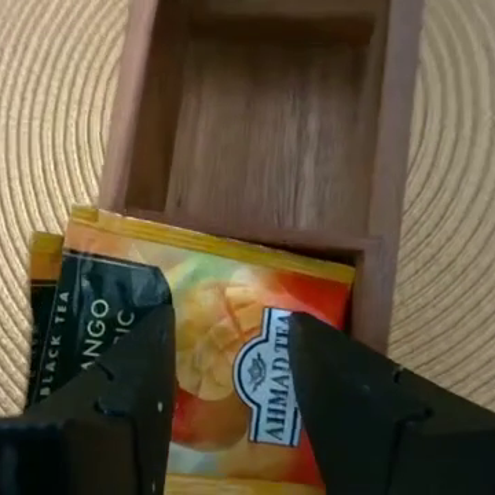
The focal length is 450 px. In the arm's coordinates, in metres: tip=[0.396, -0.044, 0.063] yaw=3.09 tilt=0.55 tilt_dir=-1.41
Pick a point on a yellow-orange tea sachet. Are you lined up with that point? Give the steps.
Yellow-orange tea sachet: at (208, 323)
Where the gripper would land: (239, 329)
Error right in the image ≈ -0.007 m
Error up in the image ≈ 0.002 m
Image right, in the arm's axes = (cos(yaw), sin(yaw)) = (cos(3.09), sin(3.09)) = (-0.999, 0.052)
Image up, in the arm's axes = (-sin(yaw), cos(yaw)) = (-0.052, -0.999)
Move = error right * image right + error up * image up = -0.007 * (-0.999, 0.052) + 0.002 * (-0.052, -0.999) = (0.007, -0.002) m
Goal = tip + move = (0.396, -0.044) + (0.007, -0.002) = (0.403, -0.046) m
Distance to move = sqrt(0.007^2 + (-0.002)^2) = 0.007 m
Lined up (within 0.02 m)? 0.007 < 0.02, so yes
